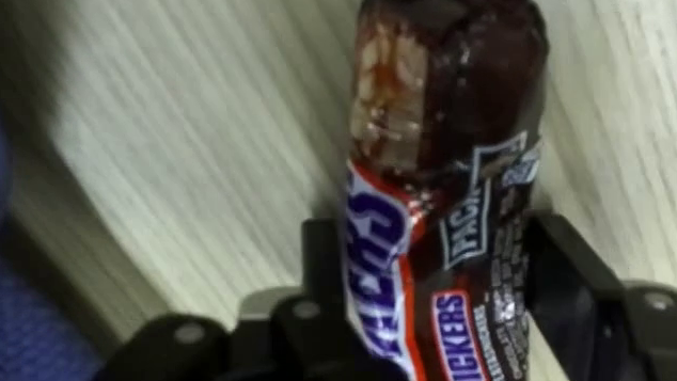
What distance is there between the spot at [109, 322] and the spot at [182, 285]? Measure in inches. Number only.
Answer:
0.8
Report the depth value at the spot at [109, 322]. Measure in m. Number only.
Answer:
0.184
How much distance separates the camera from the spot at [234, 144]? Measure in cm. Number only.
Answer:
16.2
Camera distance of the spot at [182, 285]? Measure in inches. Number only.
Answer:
7.1
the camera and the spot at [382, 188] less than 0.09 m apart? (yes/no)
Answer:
No
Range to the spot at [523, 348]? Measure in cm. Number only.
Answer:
16.6
